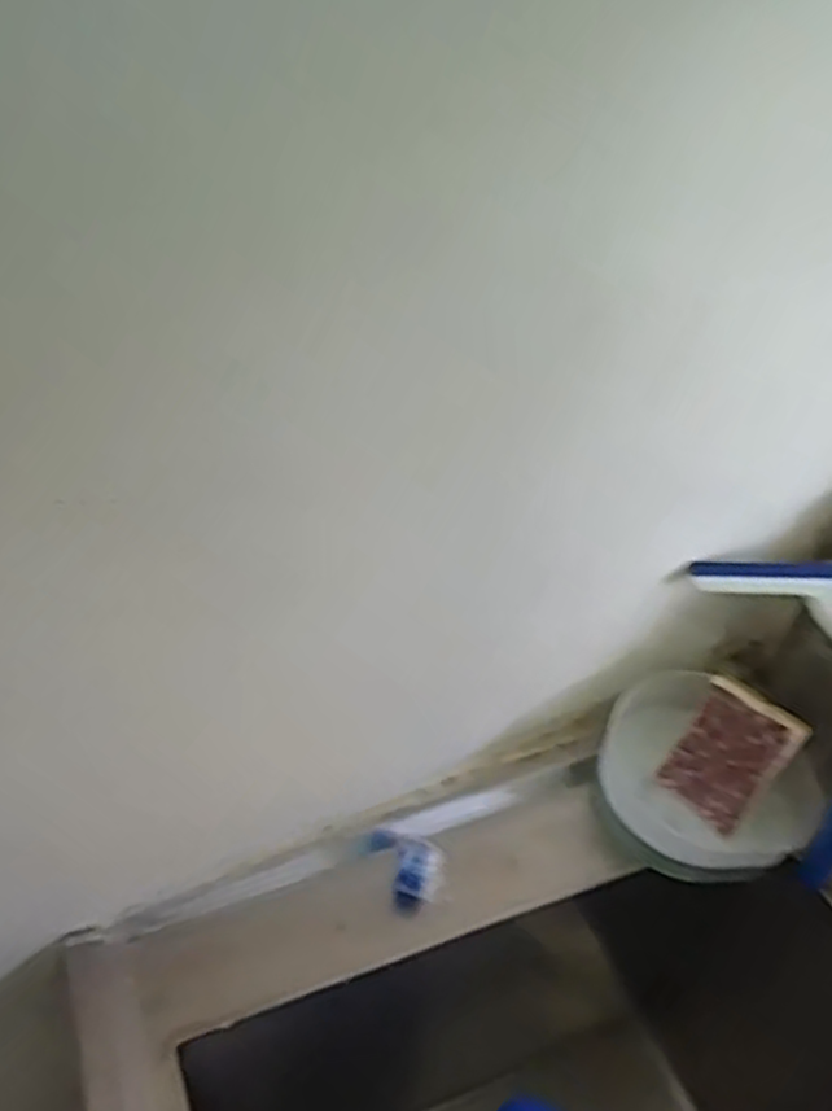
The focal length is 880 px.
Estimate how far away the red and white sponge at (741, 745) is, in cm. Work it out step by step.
Edge pixels: (766, 699), (684, 803)
Real size ≈ 9.7 cm
Apparent size = sqrt((766 - 684)^2 + (803 - 699)^2) = 132 px
Distance = focal length * real size / apparent size = 880 * 9.7 / 132 = 64.7 cm
